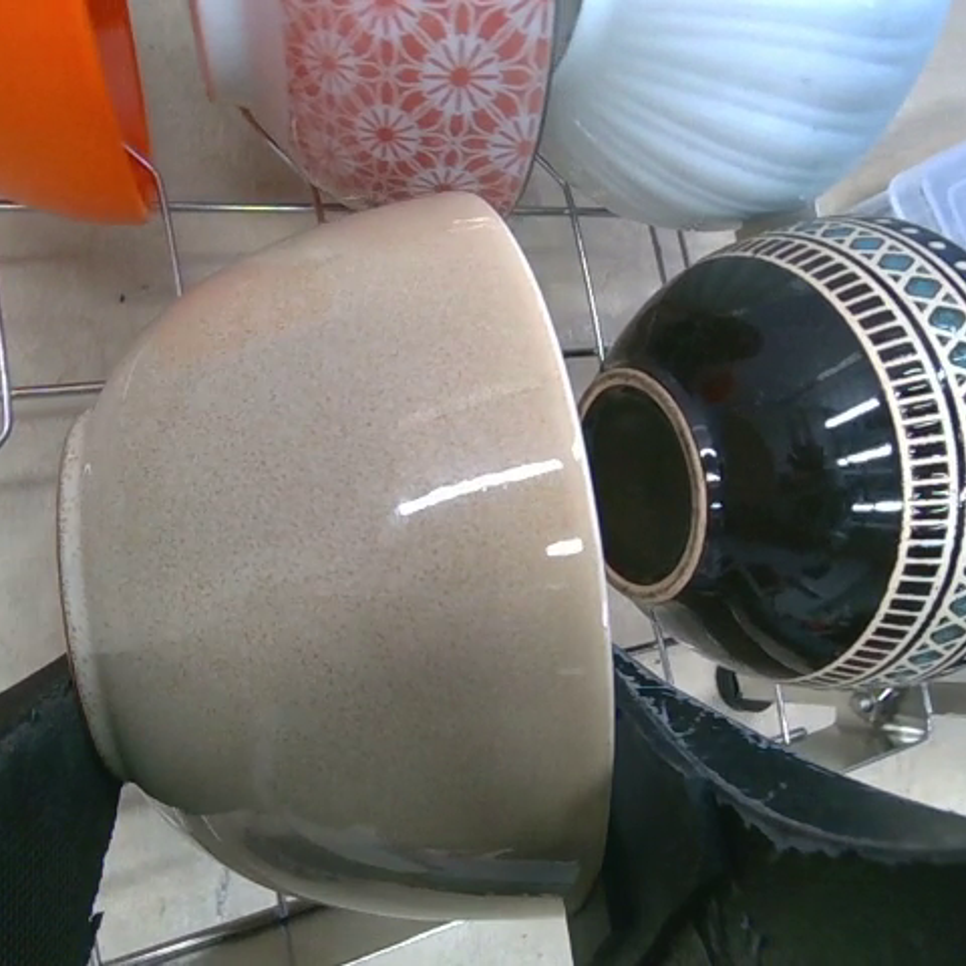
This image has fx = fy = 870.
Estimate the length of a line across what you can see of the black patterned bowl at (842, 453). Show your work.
True span ~ 9.9 cm
Edges: (792, 228), (868, 687)
Span in the image = sqrt((868 - 792)**2 + (687 - 228)**2) = 465 px
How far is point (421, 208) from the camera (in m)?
0.112
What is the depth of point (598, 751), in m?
0.094
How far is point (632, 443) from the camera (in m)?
0.188
